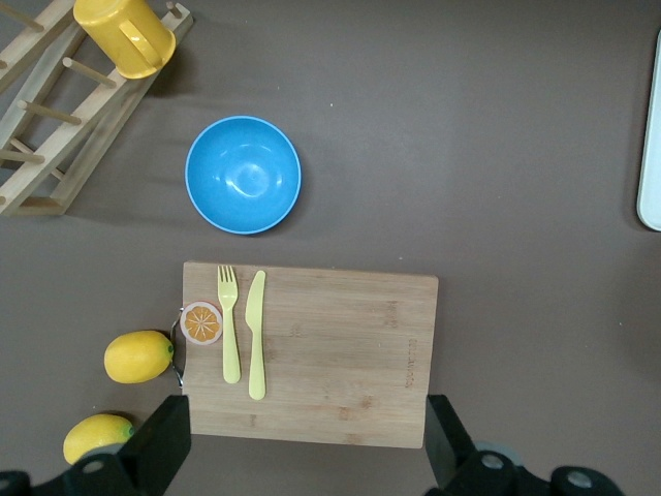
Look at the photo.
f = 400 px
**Range to the point at (89,259) in cm? Return JSON.**
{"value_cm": 53.6}

**How far into the scene is the point at (46,341), counting from the camera in cm? Return JSON.**
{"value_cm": 55.0}

**100 cm — is the point at (569,250) closer than that to the camera? Return JSON.**
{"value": true}

**Looking at this photo, what's the depth of the point at (140,460) in cm? Return JSON.**
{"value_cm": 11.4}

